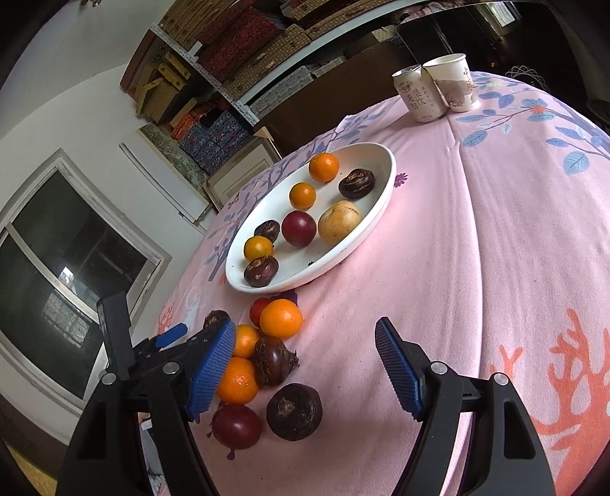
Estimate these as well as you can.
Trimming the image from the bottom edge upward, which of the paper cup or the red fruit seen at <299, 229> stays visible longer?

the paper cup

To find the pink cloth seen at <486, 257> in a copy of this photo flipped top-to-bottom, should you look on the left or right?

right

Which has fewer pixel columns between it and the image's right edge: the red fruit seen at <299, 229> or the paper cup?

the paper cup

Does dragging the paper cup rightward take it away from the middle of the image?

yes

